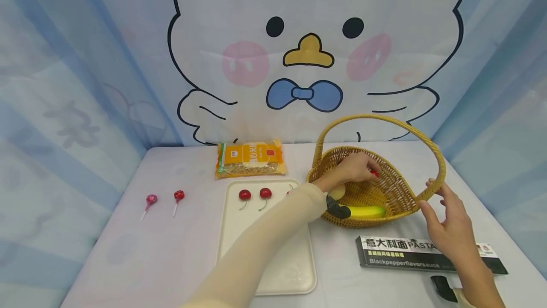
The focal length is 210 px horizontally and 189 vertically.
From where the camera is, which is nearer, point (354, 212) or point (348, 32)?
point (348, 32)

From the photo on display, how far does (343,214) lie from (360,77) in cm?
37.9

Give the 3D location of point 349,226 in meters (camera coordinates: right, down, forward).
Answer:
(0.187, 0.186, 0.496)

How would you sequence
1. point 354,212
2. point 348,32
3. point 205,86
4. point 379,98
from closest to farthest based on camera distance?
point 348,32 < point 354,212 < point 205,86 < point 379,98

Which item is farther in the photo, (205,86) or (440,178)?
(205,86)

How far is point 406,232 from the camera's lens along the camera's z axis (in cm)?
50.8

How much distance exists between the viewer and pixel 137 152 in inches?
26.17

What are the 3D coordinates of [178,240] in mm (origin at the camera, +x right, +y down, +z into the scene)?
(-220, 222, 490)

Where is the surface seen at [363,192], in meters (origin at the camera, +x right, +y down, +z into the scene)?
(0.259, 0.115, 0.581)

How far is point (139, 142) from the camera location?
676mm

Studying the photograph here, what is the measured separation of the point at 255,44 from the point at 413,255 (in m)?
0.609

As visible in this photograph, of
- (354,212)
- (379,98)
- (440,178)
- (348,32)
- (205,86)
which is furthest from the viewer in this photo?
(379,98)

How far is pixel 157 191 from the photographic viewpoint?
1.936ft

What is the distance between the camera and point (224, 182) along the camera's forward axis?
616mm

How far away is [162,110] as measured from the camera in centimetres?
62.4

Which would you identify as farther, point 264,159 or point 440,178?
point 264,159

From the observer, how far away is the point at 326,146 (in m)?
0.743

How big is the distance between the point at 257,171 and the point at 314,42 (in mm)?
403

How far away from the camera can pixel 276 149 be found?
683mm

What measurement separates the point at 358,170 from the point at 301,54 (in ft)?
1.099

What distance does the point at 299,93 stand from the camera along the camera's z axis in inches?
23.35

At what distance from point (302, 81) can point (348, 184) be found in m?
0.350

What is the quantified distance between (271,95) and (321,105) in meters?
0.153
